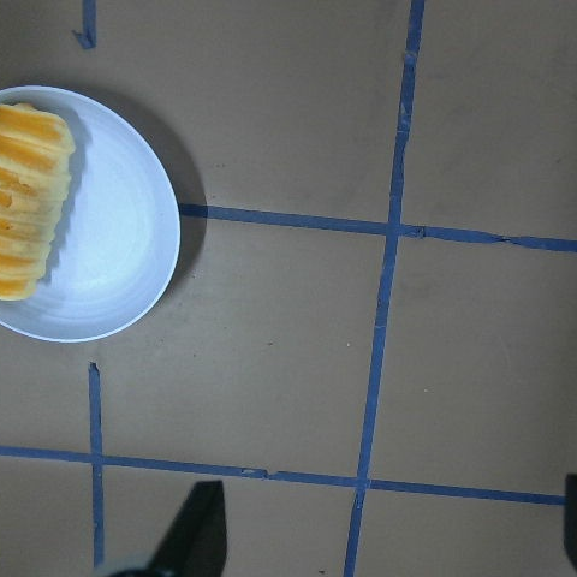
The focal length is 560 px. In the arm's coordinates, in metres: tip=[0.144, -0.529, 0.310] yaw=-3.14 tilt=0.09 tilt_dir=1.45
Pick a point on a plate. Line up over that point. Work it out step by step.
Plate: at (116, 243)
Going straight down, the gripper lands at: (368, 281)
Offset right in the image ≈ -0.209 m
Offset up in the image ≈ 0.037 m
Image right, in the arm's axes = (cos(yaw), sin(yaw)) = (cos(-3.14), sin(-3.14)) = (-1.000, -0.002)
Image up, in the arm's axes = (-sin(yaw), cos(yaw)) = (0.002, -1.000)
Move = offset right · image right + offset up · image up = -0.209 · (-1.000, -0.002) + 0.037 · (0.002, -1.000) = (0.209, -0.037) m
Goal = tip + move = (0.144, -0.529) + (0.209, -0.037) = (0.353, -0.566) m
Distance to move = √(0.209² + (-0.037)²) = 0.212 m
Lined up before the move (within 0.02 m)? 0.212 ≥ 0.02, so no
